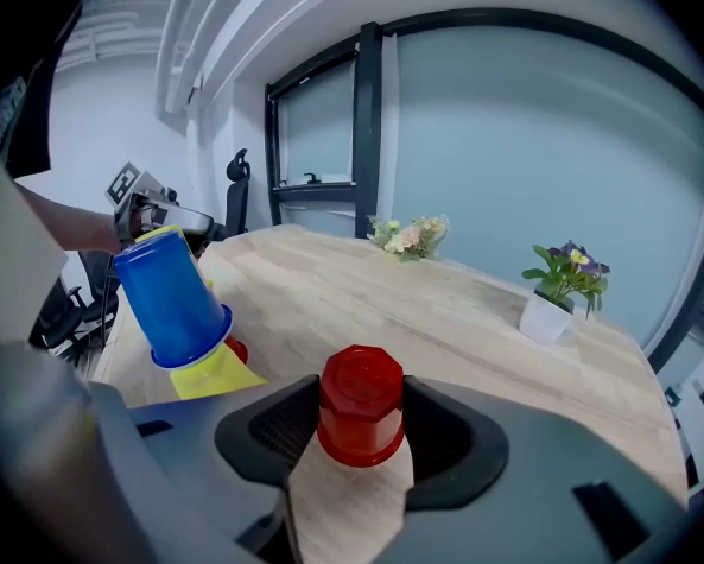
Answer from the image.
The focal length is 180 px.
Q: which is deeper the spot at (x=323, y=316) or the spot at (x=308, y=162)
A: spot at (x=308, y=162)
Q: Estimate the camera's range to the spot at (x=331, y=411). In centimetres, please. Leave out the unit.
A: 8.7
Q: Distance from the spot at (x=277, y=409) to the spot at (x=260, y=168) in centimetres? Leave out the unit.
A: 160.2
